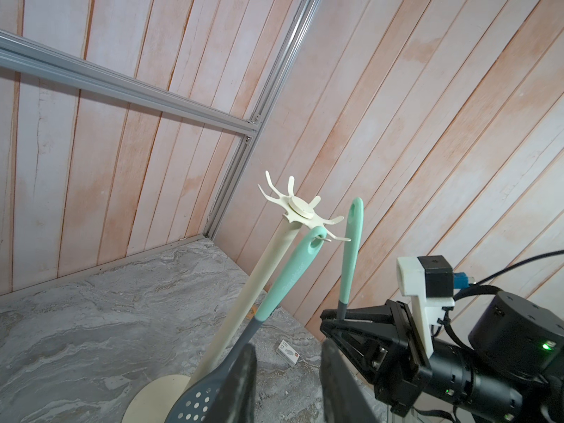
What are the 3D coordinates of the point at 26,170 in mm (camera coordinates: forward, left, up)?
(363, 376, 56)

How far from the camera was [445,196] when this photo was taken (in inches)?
22.21

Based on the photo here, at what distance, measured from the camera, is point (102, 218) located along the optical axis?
500 mm

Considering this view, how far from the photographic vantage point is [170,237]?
0.704 m

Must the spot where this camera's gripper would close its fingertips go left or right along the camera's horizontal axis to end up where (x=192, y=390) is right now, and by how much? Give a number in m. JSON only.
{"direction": "left", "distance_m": 0.101}

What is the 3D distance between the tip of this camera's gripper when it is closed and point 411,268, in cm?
17.7

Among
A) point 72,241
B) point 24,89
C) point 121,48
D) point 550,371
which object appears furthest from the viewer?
point 72,241

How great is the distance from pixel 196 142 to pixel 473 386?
63.6 cm

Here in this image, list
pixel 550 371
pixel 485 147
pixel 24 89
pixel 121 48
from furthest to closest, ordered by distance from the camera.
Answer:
pixel 485 147 → pixel 121 48 → pixel 24 89 → pixel 550 371

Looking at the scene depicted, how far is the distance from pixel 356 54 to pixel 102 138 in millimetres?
595

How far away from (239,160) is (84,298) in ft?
1.573

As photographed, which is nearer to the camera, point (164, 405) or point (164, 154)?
point (164, 405)

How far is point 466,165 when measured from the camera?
54.0 cm

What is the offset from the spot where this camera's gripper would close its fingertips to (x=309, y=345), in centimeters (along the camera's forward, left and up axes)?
(54.6, -7.2, -29.2)

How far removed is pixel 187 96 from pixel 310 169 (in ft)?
1.159

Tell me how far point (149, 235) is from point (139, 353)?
28.4 centimetres

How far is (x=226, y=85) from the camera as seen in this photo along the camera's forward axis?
1.903 ft

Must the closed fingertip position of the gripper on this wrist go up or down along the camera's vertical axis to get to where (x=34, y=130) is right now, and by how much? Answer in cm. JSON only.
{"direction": "up", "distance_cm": 15.9}

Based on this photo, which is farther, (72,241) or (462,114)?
(462,114)

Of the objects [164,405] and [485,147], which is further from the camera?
[485,147]

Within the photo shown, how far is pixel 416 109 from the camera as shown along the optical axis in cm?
57.2

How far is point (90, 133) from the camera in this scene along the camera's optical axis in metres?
0.407

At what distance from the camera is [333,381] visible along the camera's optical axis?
0.073m

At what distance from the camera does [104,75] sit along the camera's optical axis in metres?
0.348

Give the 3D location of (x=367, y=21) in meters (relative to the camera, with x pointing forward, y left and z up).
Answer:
(0.593, -0.214, 0.444)

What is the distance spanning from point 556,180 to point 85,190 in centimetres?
93.5

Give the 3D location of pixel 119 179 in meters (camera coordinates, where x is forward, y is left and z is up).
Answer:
(0.491, 0.327, 0.059)
